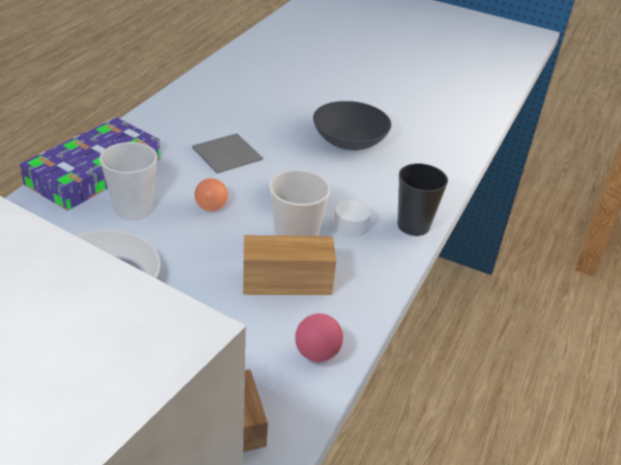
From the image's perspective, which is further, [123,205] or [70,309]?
[123,205]

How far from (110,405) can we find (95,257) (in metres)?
0.171

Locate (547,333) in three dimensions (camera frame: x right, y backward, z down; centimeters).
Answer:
(63.5, -199.9, 27.1)

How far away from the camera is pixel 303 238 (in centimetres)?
96.8

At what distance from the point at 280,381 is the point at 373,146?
0.510 metres

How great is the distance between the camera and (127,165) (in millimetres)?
1074

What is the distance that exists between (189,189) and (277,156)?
16.5 centimetres

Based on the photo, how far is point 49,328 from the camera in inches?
24.11

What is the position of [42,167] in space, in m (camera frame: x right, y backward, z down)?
(-0.380, -1.085, -0.093)

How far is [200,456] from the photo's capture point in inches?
25.80

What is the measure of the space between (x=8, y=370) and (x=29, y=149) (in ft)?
6.817

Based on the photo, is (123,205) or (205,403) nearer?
(205,403)

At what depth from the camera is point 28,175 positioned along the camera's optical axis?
1.089m

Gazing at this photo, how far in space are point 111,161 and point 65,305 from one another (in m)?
0.456

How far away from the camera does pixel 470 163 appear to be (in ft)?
4.094

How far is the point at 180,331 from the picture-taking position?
62.0 cm

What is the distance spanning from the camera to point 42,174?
1073mm

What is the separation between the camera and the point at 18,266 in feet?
2.187

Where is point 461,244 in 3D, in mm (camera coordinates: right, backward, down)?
(434, -2156, 35)

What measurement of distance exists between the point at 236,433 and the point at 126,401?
171mm
